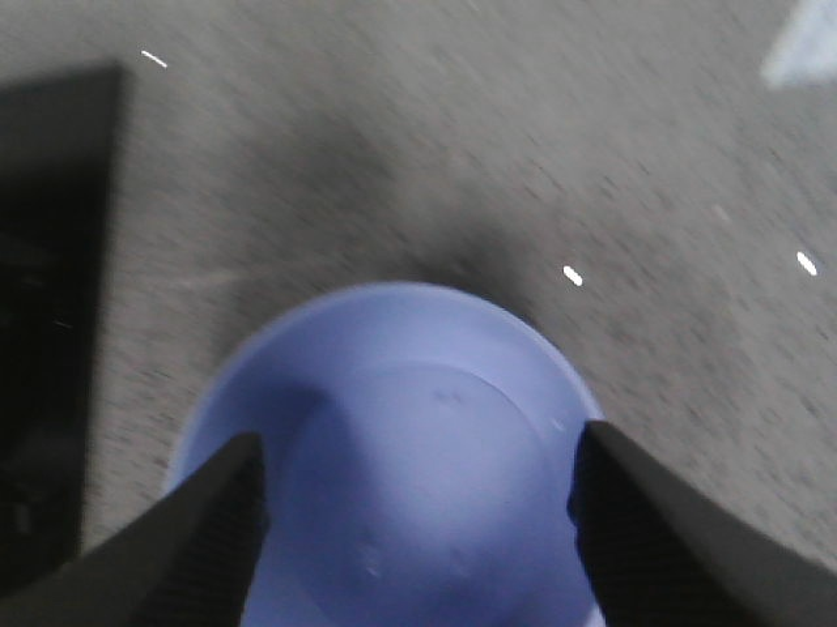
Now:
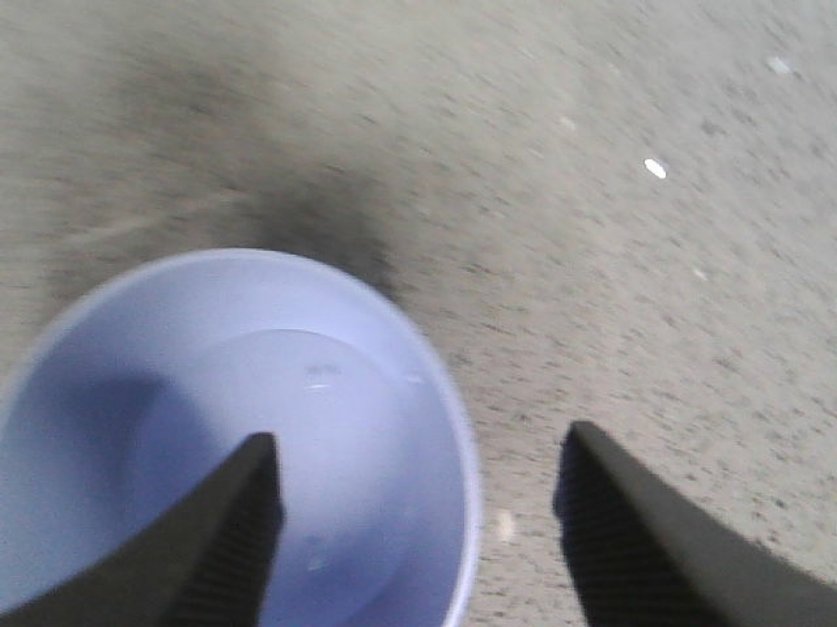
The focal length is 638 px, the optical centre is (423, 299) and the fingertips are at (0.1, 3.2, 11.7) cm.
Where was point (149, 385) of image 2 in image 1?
[314, 397]
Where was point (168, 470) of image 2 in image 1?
[319, 472]
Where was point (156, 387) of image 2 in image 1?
[319, 399]
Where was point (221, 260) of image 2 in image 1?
[390, 294]
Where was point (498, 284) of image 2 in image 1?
[640, 352]
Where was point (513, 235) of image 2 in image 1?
[658, 309]
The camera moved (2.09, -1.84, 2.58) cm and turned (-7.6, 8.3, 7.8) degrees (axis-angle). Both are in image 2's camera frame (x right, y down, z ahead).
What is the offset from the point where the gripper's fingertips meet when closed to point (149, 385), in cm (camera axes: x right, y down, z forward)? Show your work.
Match in image 1: (314, 397)
Lens distortion: small
Without the rotation = (314, 397) rotated by (7.6, -8.3, -7.8) degrees = (227, 334)
Shift in x = 227 − 149 = 78 px
Pixels from centre = 227 − 423 = -196 px
Depth = (focal length × move right − pixels from centre × move ahead) / shift = (638 × 2.09 − (-196) × 2.58) / 78 = (1333.42 − (-505.68)) / 78 = 1839.1 / 78 = 23.6 cm
Right of the camera = (x − centre x) × depth / focal length = (149 − 423) × 23.6 / 638 = -10.1 cm
Down from the camera = (y − centre y) × depth / focal length = (385 − 299) × 23.6 / 638 = 3.2 cm
From the fingertips = (right, down, depth) − fingertips = (-10.1, 3.2, 23.6) − (0.1, 3.2, 11.7) = (-10.2, 0.0, 11.9) cm
If I closed now, would that point be between the fingertips? no
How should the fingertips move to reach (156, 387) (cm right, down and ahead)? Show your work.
Match in image 1: (319, 399)
Lens distortion: small
Without the rotation = (319, 399) rotated by (7.6, -8.3, -7.8) degrees = (233, 335)
Shift in x = 233 − 156 = 77 px
Pixels from centre = 233 − 423 = -190 px
Depth = (focal length × move right − pixels from centre × move ahead) / shift = (638 × 2.09 − (-190) × 2.58) / 77 = (1333.42 − (-490.2)) / 77 = 1823.62 / 77 = 23.7 cm
Right of the camera = (x − centre x) × depth / focal length = (156 − 423) × 23.7 / 638 = -9.9 cm
Down from the camera = (y − centre y) × depth / focal length = (387 − 299) × 23.7 / 638 = 3.3 cm
From the fingertips = (right, down, depth) − fingertips = (-9.9, 3.3, 23.7) − (0.1, 3.2, 11.7) = (-10.0, 0.1, 12.0) cm
If I closed now, would that point be between the fingertips? no
